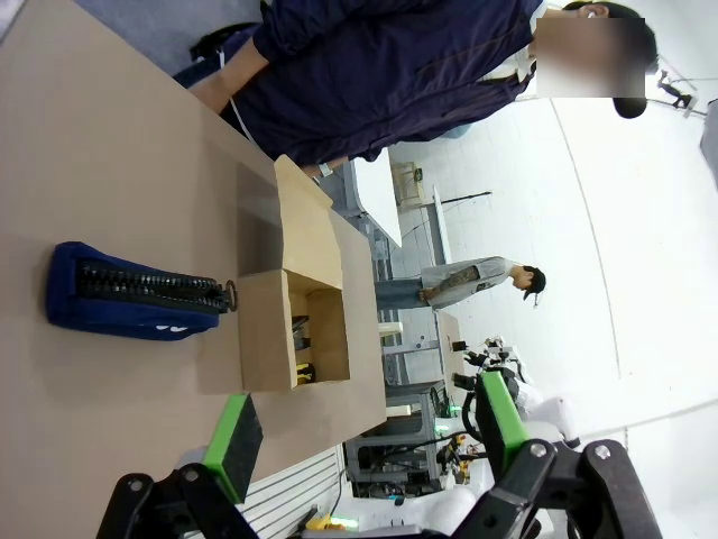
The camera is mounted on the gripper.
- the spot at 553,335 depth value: 393.3 cm
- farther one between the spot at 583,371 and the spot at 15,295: the spot at 583,371
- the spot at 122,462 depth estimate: 35.2 cm
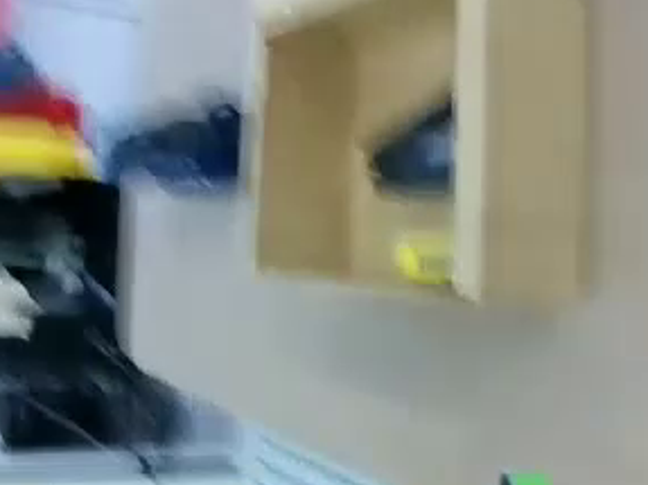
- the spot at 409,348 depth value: 58.0 cm
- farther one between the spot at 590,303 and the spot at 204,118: the spot at 204,118
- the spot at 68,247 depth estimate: 197.5 cm
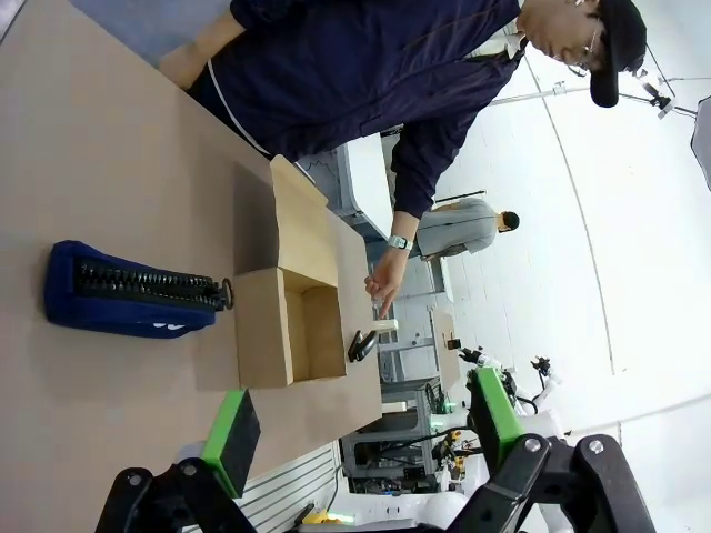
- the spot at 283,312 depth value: 59.6 cm
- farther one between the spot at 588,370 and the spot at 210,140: the spot at 588,370
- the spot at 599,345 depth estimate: 366.5 cm
